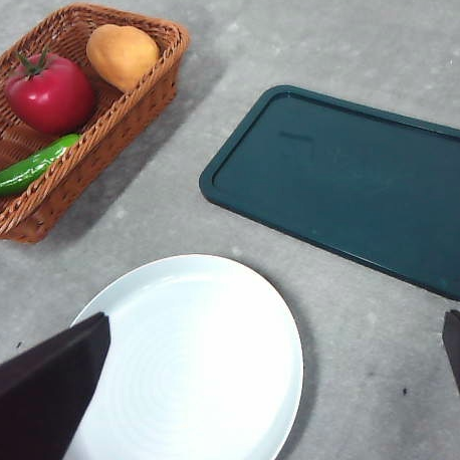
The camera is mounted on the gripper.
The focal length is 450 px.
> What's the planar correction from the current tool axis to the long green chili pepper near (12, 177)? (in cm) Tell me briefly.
Move 24.3 cm left and 4.5 cm down.
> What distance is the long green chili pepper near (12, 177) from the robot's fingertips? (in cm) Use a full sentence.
From the end effector fingertips to the long green chili pepper near (12, 177) it is 38.9 cm.
